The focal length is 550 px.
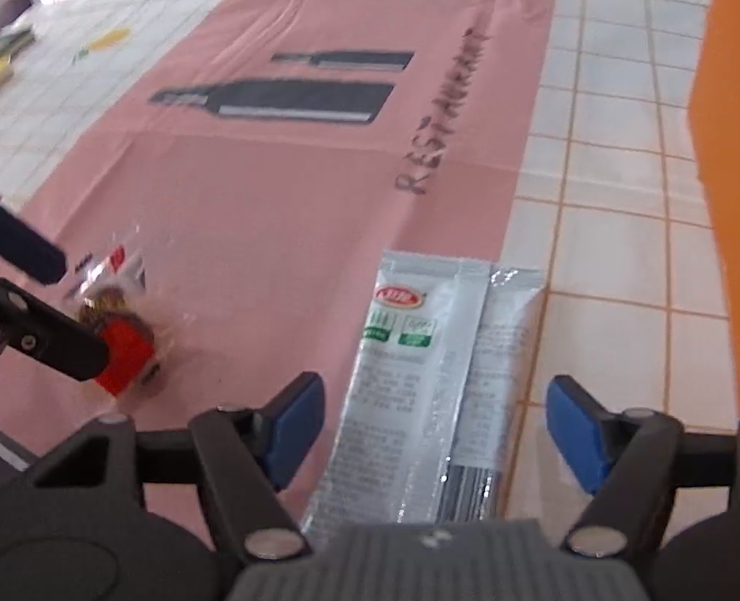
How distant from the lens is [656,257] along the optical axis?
20.5 centimetres

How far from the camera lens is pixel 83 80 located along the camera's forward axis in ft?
1.31

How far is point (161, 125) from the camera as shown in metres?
0.32

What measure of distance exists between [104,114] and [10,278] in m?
0.15

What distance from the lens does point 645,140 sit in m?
0.25

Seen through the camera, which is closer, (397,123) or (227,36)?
(397,123)

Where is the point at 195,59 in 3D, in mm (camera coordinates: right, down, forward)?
(-137, -178, 374)

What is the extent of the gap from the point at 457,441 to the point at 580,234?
105mm

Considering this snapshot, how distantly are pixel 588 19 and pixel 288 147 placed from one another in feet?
0.76

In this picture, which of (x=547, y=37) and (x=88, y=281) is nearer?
(x=88, y=281)

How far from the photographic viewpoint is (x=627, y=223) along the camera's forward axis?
218 mm

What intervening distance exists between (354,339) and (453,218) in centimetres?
7.2

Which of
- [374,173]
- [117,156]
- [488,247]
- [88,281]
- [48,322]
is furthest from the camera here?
[117,156]

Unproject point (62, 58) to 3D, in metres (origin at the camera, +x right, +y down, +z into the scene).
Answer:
(-0.317, -0.230, 0.449)

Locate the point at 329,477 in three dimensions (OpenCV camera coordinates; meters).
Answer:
(-0.014, 0.058, 0.175)

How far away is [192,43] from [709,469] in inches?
17.47

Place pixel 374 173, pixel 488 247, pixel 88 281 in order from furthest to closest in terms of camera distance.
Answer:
pixel 374 173
pixel 488 247
pixel 88 281

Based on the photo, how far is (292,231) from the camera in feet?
0.80

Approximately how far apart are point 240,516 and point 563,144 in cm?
24.3

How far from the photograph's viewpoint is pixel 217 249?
0.811 feet

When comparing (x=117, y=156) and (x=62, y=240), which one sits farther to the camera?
(x=117, y=156)

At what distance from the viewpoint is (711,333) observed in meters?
0.18

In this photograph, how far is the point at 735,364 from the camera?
17.0 cm
